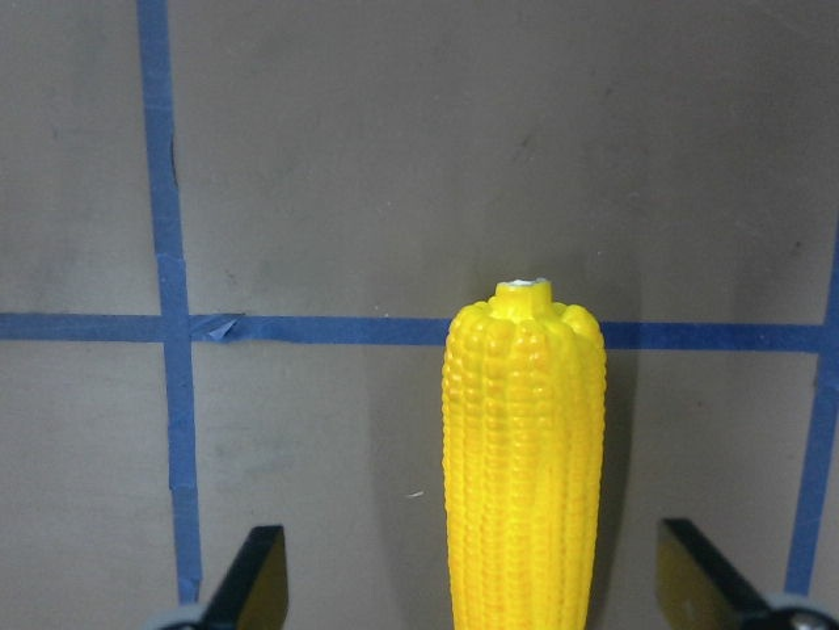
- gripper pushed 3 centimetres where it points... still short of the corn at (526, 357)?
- No
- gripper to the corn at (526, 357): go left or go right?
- Right
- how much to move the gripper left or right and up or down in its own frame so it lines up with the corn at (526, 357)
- Right: 1.8 centimetres / up: 4.5 centimetres
